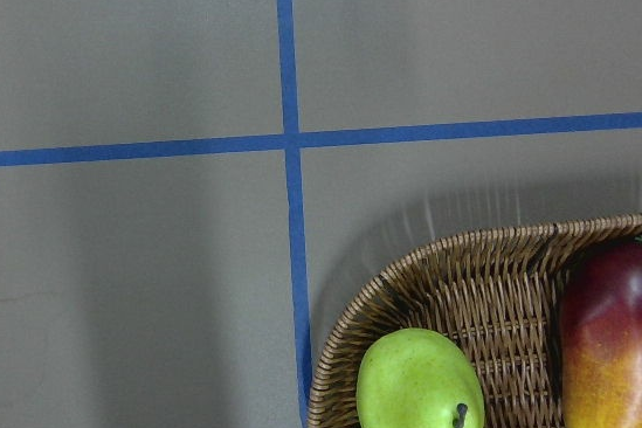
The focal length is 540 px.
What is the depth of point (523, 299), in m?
0.339
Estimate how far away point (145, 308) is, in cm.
35.3
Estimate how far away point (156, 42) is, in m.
0.354
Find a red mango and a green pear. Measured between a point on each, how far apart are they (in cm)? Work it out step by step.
Red mango: at (603, 343), depth ≈ 28.9 cm
Green pear: at (419, 387), depth ≈ 27.3 cm
Offset across the image ≈ 10.6 cm
Depth offset = 28.9 − 27.3 = 1.6 cm
Distance = √(offset across the image² + depth offset²) = √(10.6² + 1.6²) = 10.7 cm
